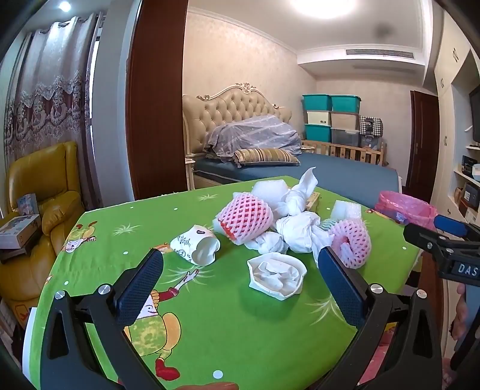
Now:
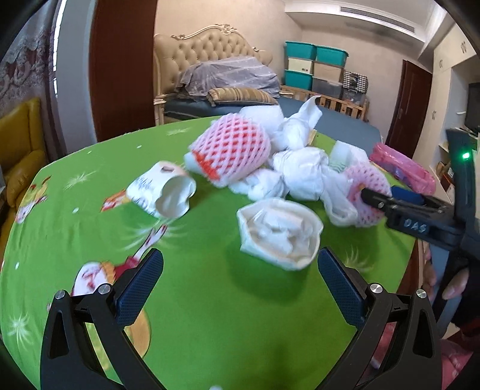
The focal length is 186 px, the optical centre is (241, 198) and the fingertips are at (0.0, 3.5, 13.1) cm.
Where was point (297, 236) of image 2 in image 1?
[287, 277]
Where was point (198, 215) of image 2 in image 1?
[221, 264]
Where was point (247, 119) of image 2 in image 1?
[255, 197]
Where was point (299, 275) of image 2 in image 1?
[287, 304]
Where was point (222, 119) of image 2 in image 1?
[238, 196]
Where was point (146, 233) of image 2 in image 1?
[183, 273]
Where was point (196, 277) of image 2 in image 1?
[216, 302]
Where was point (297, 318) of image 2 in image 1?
[284, 332]
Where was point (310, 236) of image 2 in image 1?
[297, 277]
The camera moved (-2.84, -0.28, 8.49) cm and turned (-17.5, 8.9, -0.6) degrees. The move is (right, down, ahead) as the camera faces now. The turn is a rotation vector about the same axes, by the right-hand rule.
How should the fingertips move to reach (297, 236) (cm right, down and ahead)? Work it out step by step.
Match in image 1: (287, 277)
Lens distortion: small
Corrected for the turn = (287, 277) rotated by (17.5, -8.9, 0.6) degrees = (254, 215)
Disparity in x = 254 - 297 = -43 px
Pixels from centre = 254 - 241 = 13 px
Depth = (focal length * move right - pixels from centre * move ahead) / disparity = (186 * (-2.84) - 13 * 8.49) / (-43) = (-528.24 - 110.37) / (-43) = -638.61 / (-43) = 14.9 cm
Right of the camera ≈ 4.7 cm
Down from the camera ≈ 3.1 cm
Offset = (right, down, depth) - fingertips = (4.7, 3.1, 14.9) - (0.0, 3.5, 13.1) = (4.7, -0.4, 1.8) cm
If I closed now, would that point be between the fingertips? no
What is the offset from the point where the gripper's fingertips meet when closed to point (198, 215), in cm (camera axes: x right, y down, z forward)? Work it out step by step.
Match in image 1: (221, 264)
Lens distortion: too large to triangulate
Estimated depth ≈ 19.6 cm
Right of the camera ≈ -4.7 cm
Down from the camera ≈ 1.8 cm
Offset = (right, down, depth) - fingertips = (-4.7, 1.8, 19.6) - (0.0, 3.5, 13.1) = (-4.7, -1.7, 6.5) cm
If I closed now, would that point be between the fingertips? no
